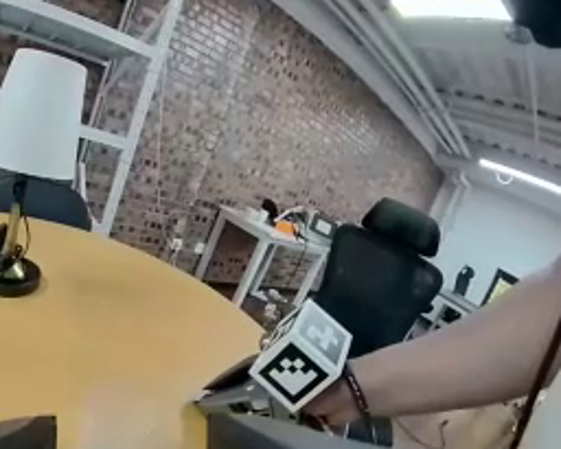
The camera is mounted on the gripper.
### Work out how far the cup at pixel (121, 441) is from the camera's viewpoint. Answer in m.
0.273 meters

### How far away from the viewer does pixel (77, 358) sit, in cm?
36.7 centimeters

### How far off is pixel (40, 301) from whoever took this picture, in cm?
43.7 centimeters

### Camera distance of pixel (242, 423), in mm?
105 millimeters

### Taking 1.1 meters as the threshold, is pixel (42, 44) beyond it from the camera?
yep

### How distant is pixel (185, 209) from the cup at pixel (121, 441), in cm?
246.1 centimeters

